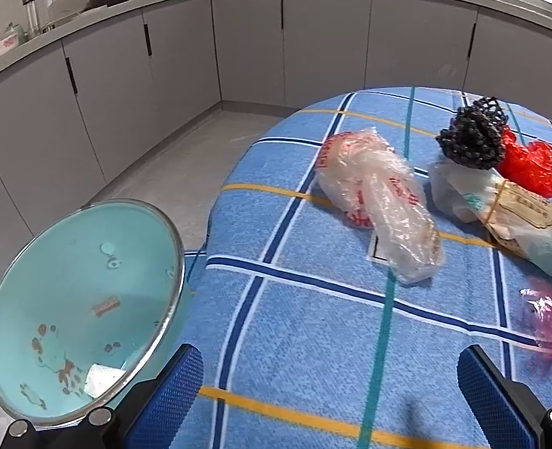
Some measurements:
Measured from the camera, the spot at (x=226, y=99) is 1805 mm away.
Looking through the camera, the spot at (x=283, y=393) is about 146 mm away.
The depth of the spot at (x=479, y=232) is 224 mm.
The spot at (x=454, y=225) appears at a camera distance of 234 mm.
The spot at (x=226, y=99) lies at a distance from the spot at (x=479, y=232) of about 1793 mm.
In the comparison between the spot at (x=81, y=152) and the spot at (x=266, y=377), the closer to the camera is the spot at (x=266, y=377).
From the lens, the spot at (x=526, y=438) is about 49 mm away.
